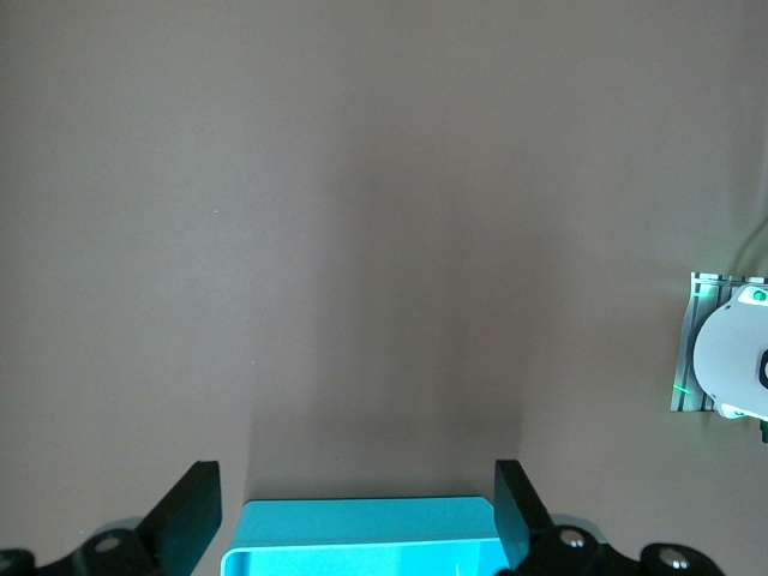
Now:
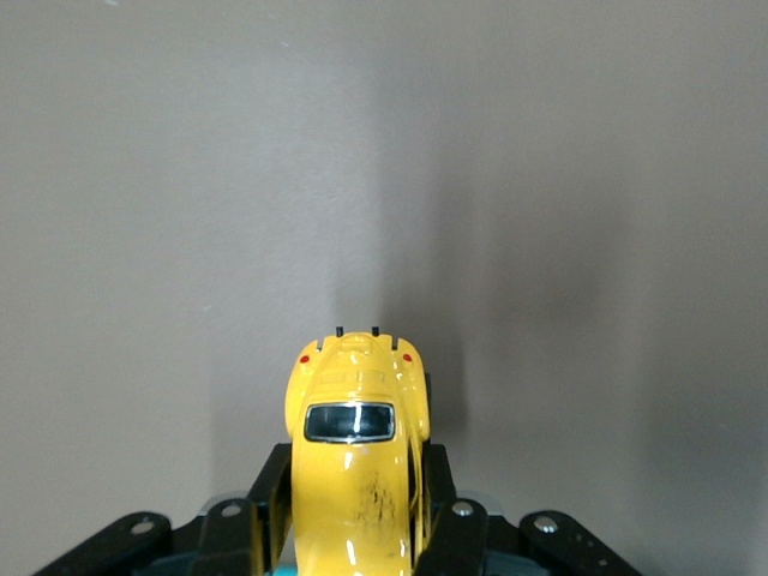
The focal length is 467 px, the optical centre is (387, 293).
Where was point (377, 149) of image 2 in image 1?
[344, 287]
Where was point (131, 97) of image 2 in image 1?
[220, 258]
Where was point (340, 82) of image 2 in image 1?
[327, 255]
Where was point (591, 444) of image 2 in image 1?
[442, 427]
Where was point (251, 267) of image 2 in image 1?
[278, 343]
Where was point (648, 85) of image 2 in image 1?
[467, 262]
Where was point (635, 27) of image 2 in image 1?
[461, 237]
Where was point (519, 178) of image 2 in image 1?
[409, 302]
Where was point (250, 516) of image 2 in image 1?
on the gripper
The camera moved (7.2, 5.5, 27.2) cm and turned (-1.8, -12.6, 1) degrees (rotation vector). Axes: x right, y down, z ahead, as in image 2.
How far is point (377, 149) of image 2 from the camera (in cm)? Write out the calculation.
In image 1: (344, 287)
Lens distortion: small
Corrected for the turn = (344, 287) rotated by (1.8, 12.6, -1) degrees = (447, 272)
Shift in y = 272 - 149 = 123 px
Pixels from centre = 272 - 293 = -21 px
Depth = (focal length * move down - pixels from centre * move ahead) / shift = (467 * 5.5 - (-21) * 27.2) / 123 = (2568.5 - (-571.2)) / 123 = 3139.7 / 123 = 25.5 cm
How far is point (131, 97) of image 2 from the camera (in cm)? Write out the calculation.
In image 1: (220, 258)
Lens distortion: small
Corrected for the turn = (220, 258) rotated by (1.8, 12.6, -1) degrees = (328, 247)
Shift in x = 328 - 131 = 197 px
Pixels from centre = 328 - 387 = -59 px
Depth = (focal length * move right - pixels from centre * move ahead) / shift = (467 * 7.2 - (-59) * 27.2) / 197 = (3362.4 - (-1604.8)) / 197 = 4967.2 / 197 = 25.2 cm
